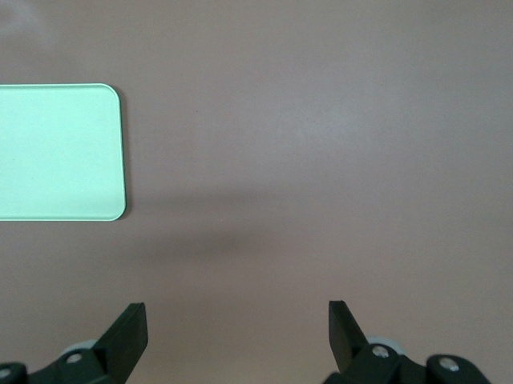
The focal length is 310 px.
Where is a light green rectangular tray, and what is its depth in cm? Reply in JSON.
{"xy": [61, 147], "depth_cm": 60.5}
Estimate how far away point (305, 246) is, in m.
0.613
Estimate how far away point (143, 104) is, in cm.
59.2
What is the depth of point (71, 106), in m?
0.596
